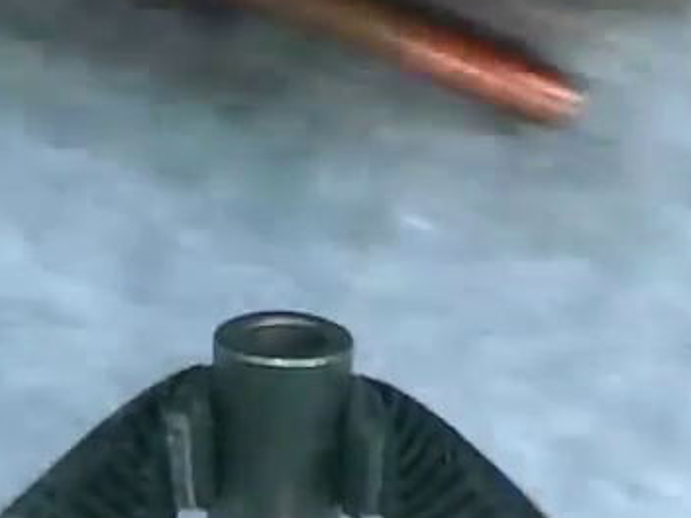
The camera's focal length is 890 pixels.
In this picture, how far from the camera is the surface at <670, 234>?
6 in
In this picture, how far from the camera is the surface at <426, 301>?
6 in
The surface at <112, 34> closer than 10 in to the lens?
Yep
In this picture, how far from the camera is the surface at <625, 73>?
5 in
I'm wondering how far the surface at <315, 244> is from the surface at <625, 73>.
2 in
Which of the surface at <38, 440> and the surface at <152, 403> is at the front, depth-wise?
The surface at <152, 403>
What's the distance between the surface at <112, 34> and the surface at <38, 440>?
3 in
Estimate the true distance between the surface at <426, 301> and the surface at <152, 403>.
2 in
